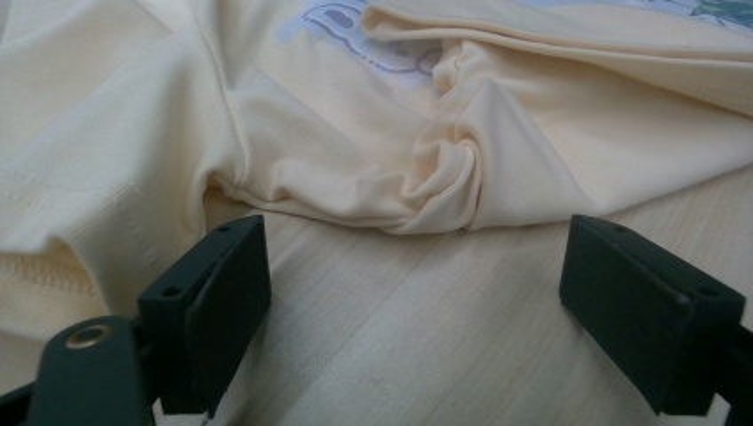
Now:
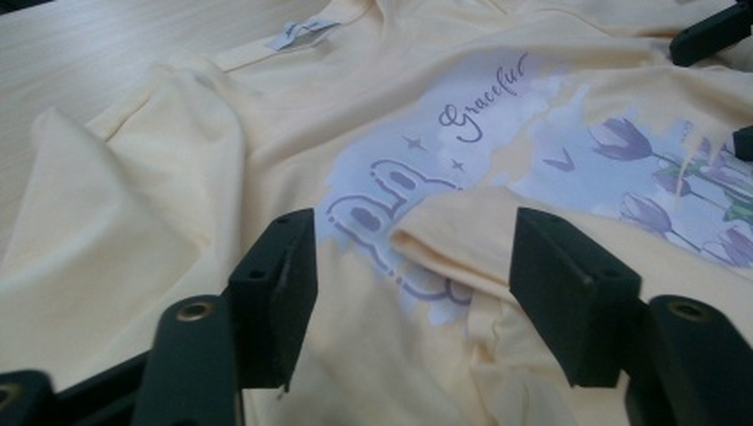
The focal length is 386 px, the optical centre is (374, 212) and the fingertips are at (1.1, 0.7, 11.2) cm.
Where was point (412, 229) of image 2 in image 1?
[385, 5]
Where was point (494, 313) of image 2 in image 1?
[457, 53]
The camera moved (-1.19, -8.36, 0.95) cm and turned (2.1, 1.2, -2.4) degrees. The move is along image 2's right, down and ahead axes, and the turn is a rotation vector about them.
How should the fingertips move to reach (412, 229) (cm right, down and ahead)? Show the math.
In image 1: (385, 5)
Lens distortion: small
With the camera's turn undone = (385, 5) rotated by (-2.1, -1.2, 2.4) degrees = (385, 23)
Shift in y = 23 - 229 = -206 px
Pixels from centre = 23 - 212 = -189 px
Depth = (focal length · move down - pixels from centre · move ahead) / shift = (386 · (-8.36) - (-189) · 0.95) / (-206) = (-3226.96 - (-179.55)) / (-206) = -3047.41 / (-206) = 14.8 cm
Right of the camera = (x - centre x) · depth / focal length = (412 - 374) · 14.8 / 386 = 1.5 cm
Down from the camera = (y - centre y) · depth / focal length = (229 - 212) · 14.8 / 386 = 0.7 cm
From the fingertips = (right, down, depth) - fingertips = (1.5, 0.7, 14.8) - (1.1, 0.7, 11.2) = (0.4, 0.0, 3.6) cm
Is that point where the fingertips would close? no
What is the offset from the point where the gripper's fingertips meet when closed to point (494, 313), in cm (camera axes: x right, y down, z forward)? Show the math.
In image 1: (457, 53)
Lens distortion: small
With the camera's turn undone = (457, 53) rotated by (-2.1, -1.2, 2.4) degrees = (454, 73)
Shift in y = 73 - 313 = -240 px
Pixels from centre = 73 - 212 = -139 px
Depth = (focal length · move down - pixels from centre · move ahead) / shift = (386 · (-8.36) - (-139) · 0.95) / (-240) = (-3226.96 - (-132.05)) / (-240) = -3094.91 / (-240) = 12.9 cm
Right of the camera = (x - centre x) · depth / focal length = (494 - 374) · 12.9 / 386 = 4.0 cm
Down from the camera = (y - centre y) · depth / focal length = (313 - 212) · 12.9 / 386 = 3.4 cm
From the fingertips = (right, down, depth) - fingertips = (4.0, 3.4, 12.9) - (1.1, 0.7, 11.2) = (2.9, 2.7, 1.7) cm
Is that point where the fingertips would close? no
